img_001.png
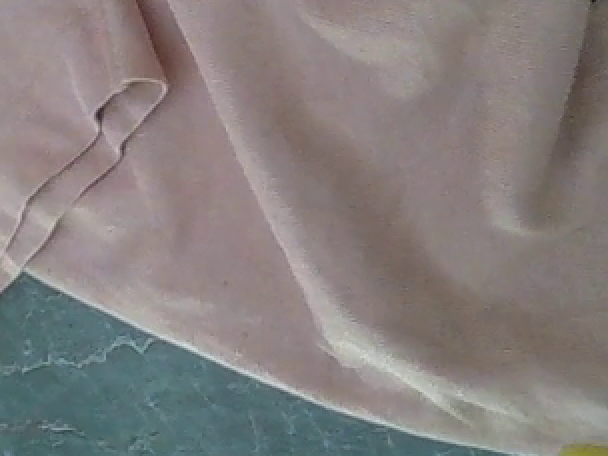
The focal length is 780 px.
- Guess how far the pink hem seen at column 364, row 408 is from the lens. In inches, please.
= 7.7
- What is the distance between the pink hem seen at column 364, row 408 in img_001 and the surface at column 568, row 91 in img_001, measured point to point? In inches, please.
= 3.7
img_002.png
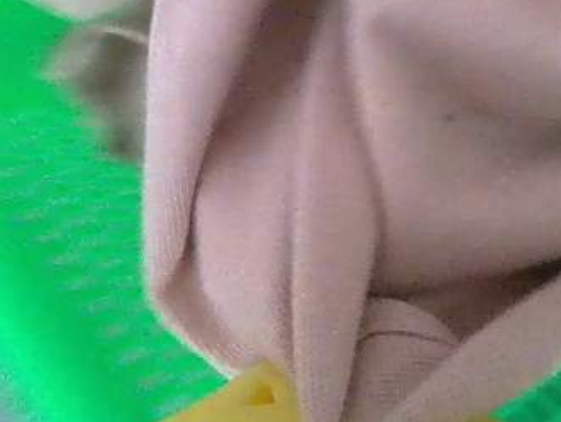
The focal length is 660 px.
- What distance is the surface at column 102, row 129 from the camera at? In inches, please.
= 7.8
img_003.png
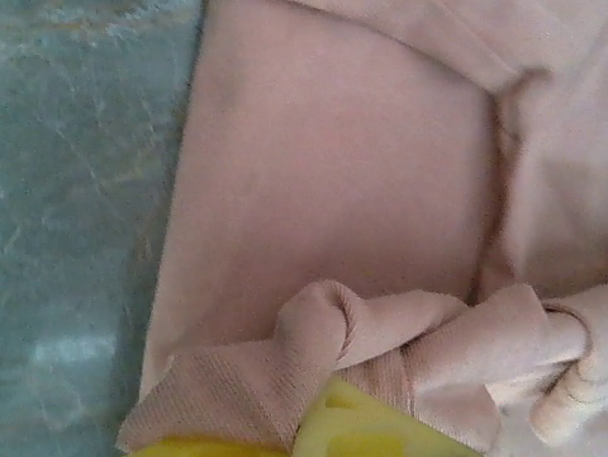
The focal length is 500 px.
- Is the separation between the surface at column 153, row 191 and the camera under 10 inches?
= yep
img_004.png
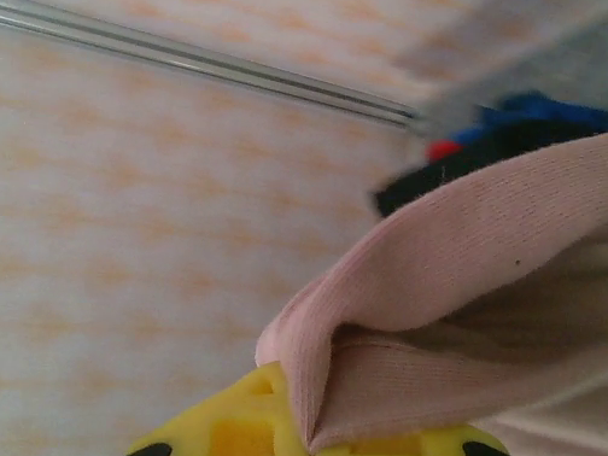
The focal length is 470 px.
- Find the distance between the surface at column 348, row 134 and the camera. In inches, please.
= 32.6
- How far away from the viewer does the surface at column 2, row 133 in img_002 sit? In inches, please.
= 7.0
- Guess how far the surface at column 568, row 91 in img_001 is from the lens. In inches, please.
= 5.6
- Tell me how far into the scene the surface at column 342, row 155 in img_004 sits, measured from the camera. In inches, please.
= 32.2
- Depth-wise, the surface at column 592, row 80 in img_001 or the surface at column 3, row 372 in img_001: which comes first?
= surface at column 592, row 80 in img_001
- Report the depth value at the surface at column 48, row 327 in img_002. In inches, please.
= 5.8
